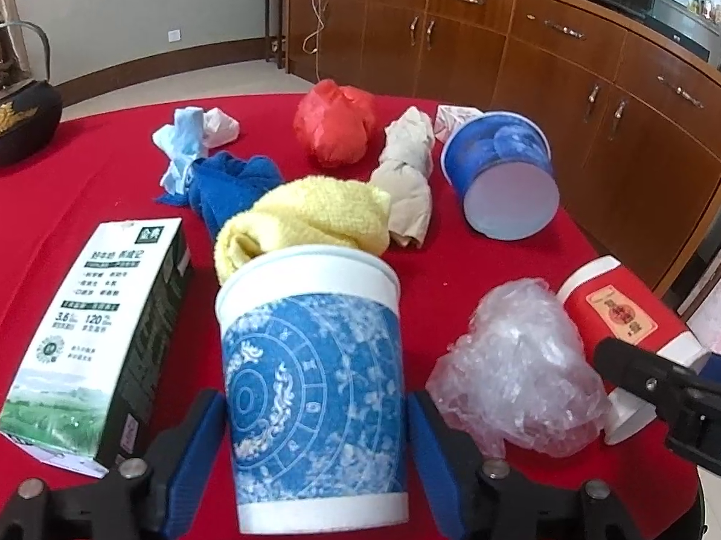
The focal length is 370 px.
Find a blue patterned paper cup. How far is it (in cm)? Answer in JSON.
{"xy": [313, 391], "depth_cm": 9.6}
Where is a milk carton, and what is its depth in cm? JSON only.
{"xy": [105, 337], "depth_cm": 13.1}
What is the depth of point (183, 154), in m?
0.247
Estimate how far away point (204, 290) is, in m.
0.198
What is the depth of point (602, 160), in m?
0.731
